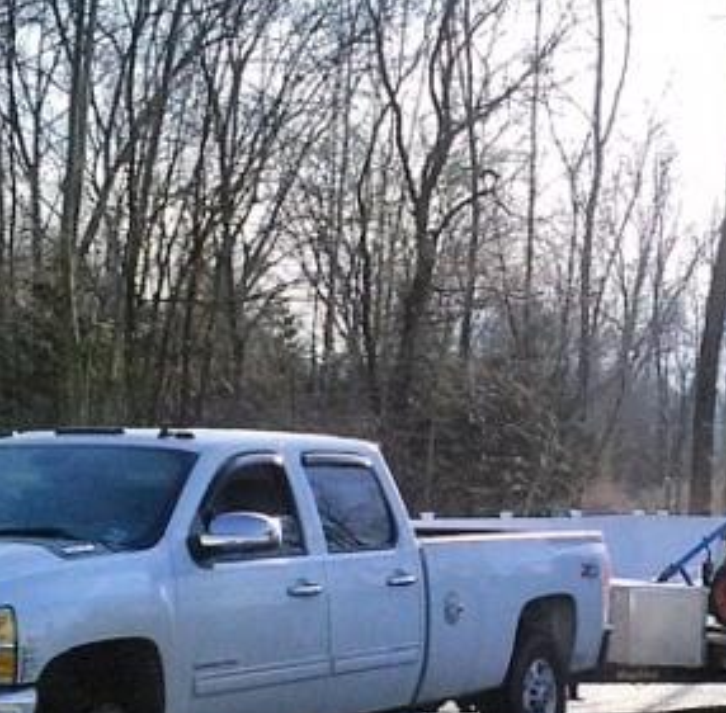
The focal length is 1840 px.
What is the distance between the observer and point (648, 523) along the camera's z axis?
23610 millimetres

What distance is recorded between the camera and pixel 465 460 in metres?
37.8

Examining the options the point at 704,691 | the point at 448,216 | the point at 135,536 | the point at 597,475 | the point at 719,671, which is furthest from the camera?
the point at 597,475

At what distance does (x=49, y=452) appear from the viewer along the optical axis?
9005 millimetres

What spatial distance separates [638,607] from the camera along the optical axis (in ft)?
42.9

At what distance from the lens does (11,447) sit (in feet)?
30.0

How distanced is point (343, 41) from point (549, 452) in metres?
9.46

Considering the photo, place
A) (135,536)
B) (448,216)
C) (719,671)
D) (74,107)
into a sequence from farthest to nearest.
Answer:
(448,216)
(74,107)
(719,671)
(135,536)

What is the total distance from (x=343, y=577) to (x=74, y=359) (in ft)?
62.9

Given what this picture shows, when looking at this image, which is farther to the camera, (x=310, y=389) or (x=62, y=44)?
(x=310, y=389)

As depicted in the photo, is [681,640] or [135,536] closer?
[135,536]

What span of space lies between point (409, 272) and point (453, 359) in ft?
7.17

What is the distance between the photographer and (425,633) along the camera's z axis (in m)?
9.93

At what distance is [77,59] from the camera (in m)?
29.4

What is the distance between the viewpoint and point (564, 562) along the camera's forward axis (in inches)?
457

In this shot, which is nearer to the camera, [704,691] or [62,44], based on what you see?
[704,691]

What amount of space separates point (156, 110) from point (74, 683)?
24785mm

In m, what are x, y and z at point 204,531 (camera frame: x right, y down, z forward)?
(-0.72, 0.80, 8.39)

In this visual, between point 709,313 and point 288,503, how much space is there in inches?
939

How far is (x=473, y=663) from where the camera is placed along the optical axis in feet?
34.5

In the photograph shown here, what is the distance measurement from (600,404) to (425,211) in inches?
1058

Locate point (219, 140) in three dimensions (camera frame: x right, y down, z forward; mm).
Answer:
(-2668, -4033, 35126)

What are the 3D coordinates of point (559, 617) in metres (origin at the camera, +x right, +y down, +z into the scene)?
(1.25, 1.67, 11.59)
